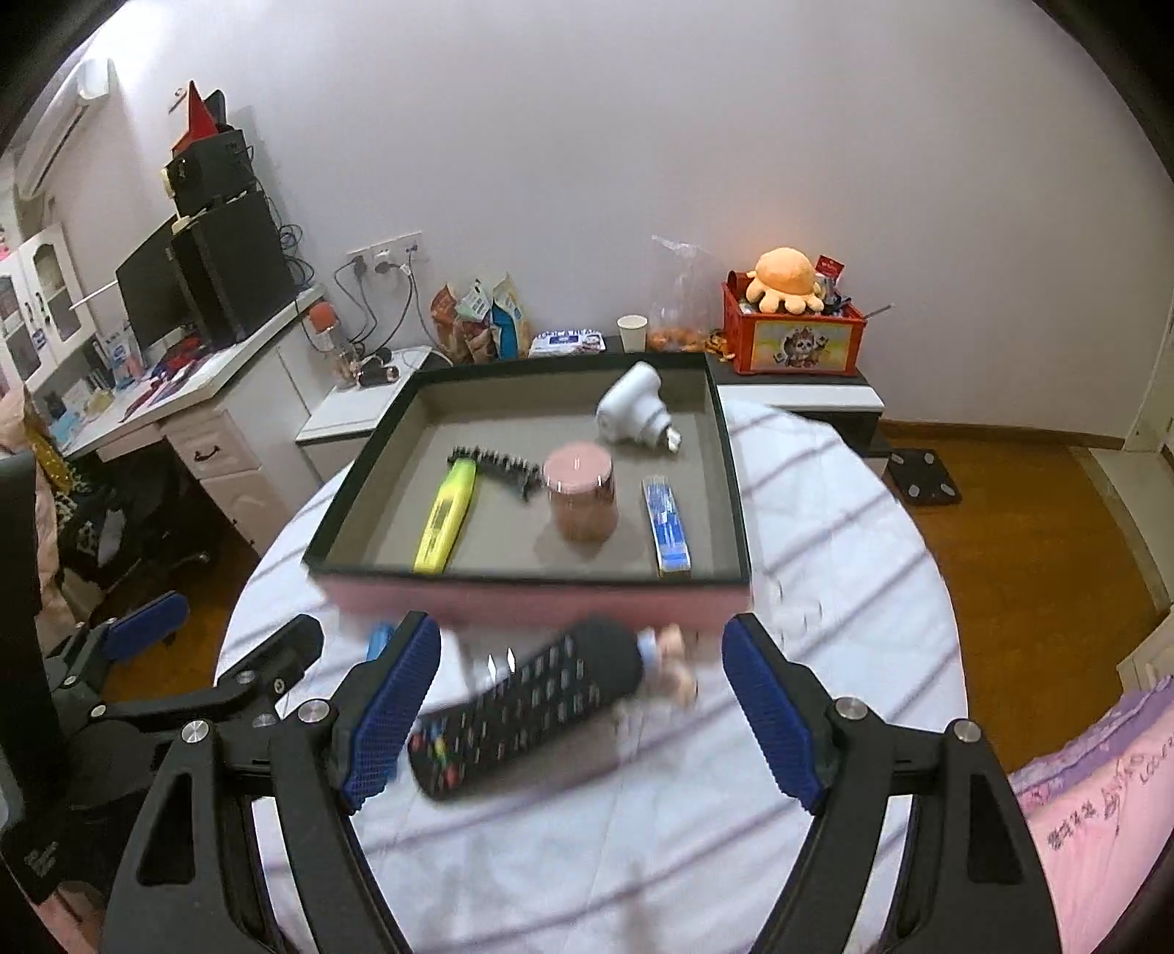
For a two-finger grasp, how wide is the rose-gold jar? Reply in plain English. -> 0.041 m, roughly.
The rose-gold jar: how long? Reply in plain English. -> About 0.066 m.
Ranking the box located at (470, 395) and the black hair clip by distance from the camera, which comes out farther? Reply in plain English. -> It's the box.
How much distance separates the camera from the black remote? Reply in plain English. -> 0.195 m or so.
